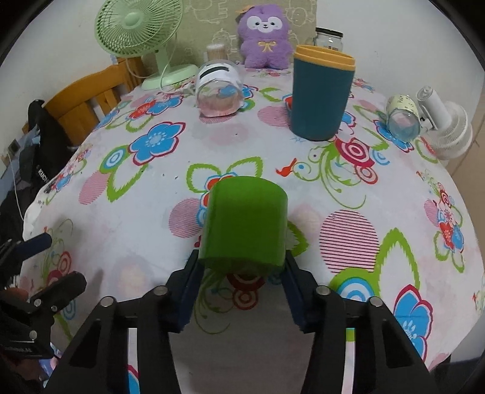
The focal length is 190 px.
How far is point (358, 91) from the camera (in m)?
0.315
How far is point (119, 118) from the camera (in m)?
0.297
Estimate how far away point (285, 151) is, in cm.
19.0
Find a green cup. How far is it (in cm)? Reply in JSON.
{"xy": [243, 240], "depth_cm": 8.7}
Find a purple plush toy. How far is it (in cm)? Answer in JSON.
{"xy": [258, 52], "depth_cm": 35.2}
